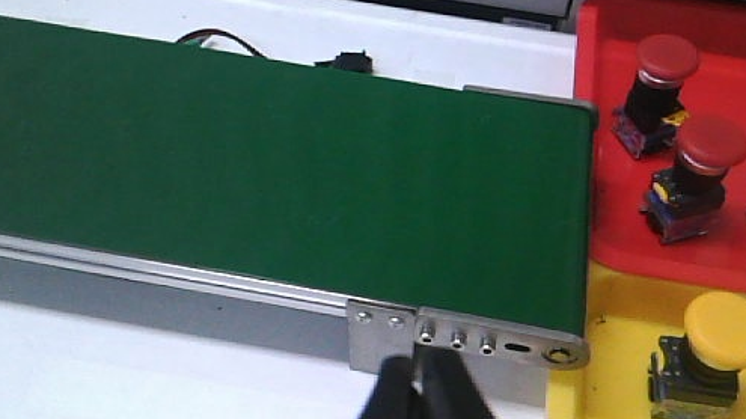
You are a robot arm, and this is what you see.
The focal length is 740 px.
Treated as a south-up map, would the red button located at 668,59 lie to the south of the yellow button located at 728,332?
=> yes
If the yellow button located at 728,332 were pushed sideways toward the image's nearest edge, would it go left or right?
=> right
